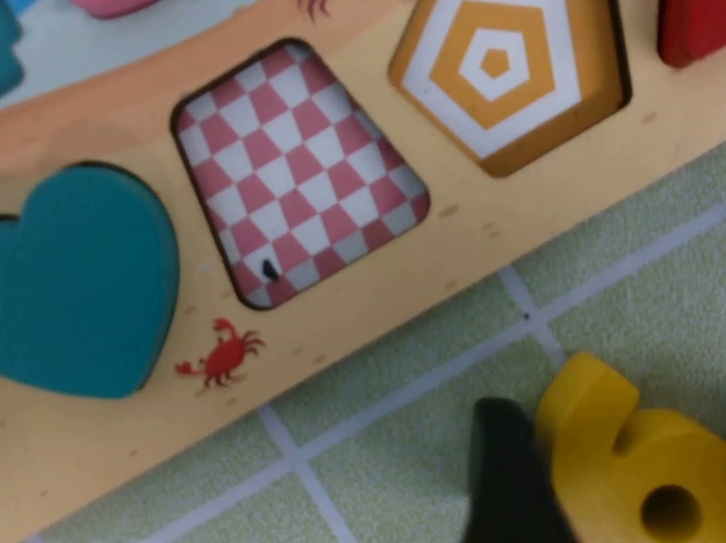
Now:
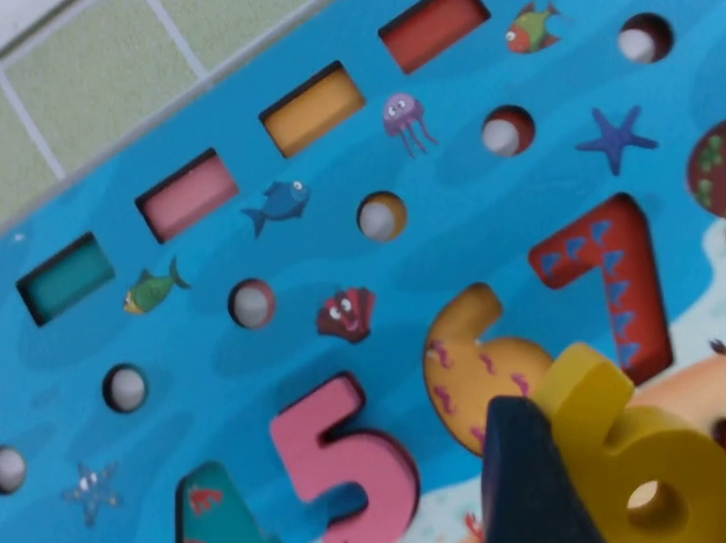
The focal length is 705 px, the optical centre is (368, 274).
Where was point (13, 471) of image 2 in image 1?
out of view
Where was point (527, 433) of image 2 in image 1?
on the gripper
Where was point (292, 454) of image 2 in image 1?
out of view
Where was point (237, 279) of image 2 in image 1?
out of view
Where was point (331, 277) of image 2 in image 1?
out of view
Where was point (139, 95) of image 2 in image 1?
out of view
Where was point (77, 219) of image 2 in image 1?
out of view
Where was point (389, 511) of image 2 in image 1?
out of view
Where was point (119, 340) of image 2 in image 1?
out of view
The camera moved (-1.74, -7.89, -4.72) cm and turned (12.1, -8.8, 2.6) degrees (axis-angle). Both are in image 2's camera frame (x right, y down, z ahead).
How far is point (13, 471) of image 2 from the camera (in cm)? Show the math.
Same point in image 1: out of view, so can't triangulate
Estimated depth: about 19.4 cm
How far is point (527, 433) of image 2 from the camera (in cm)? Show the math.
Same point in image 1: it moves with the camera, so can't triangulate
Estimated depth: about 9.9 cm
